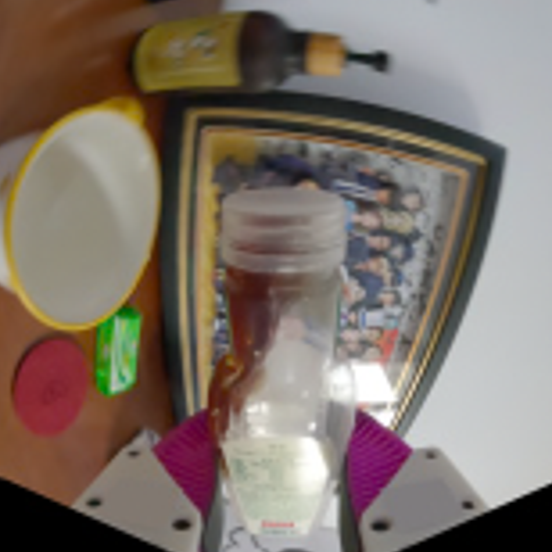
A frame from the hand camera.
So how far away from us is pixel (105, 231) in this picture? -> 6.2 inches
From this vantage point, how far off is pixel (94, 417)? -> 9.6 inches
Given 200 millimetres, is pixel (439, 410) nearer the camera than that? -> no
